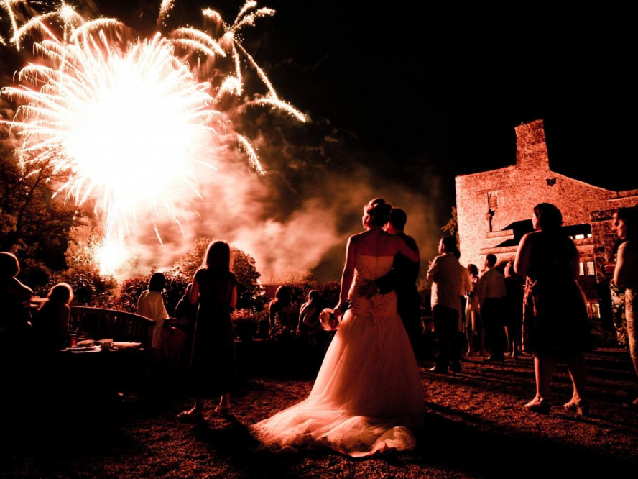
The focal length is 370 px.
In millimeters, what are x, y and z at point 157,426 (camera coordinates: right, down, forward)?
(-1688, 1955, 3917)

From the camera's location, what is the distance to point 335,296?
1027 inches

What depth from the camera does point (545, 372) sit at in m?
3.85

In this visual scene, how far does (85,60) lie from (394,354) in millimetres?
13470

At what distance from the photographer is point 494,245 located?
914 inches

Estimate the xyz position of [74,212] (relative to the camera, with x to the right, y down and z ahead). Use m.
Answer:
(-22.36, -2.46, 34.20)

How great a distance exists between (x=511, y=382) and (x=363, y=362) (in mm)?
3050

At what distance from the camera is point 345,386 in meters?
3.76

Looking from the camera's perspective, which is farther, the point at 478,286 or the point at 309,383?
the point at 478,286

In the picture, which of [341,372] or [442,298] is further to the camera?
[442,298]

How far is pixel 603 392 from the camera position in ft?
15.6

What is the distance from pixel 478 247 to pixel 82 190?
1394 inches

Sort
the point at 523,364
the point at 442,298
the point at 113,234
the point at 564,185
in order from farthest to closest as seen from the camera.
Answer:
the point at 113,234, the point at 564,185, the point at 523,364, the point at 442,298

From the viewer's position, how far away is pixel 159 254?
4723cm

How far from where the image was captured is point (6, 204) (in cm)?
2698

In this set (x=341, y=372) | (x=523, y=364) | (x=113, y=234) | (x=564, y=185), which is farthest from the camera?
(x=113, y=234)

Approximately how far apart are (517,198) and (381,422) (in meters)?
23.4

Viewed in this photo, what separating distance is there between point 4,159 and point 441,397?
109 ft

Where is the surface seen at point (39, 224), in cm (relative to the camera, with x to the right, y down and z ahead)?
(-2331, -128, 3125)

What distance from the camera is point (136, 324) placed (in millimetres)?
6599

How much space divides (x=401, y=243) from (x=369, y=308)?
0.81 meters

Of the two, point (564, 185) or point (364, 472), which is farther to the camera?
point (564, 185)

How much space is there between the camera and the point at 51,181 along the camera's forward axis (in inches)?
1212
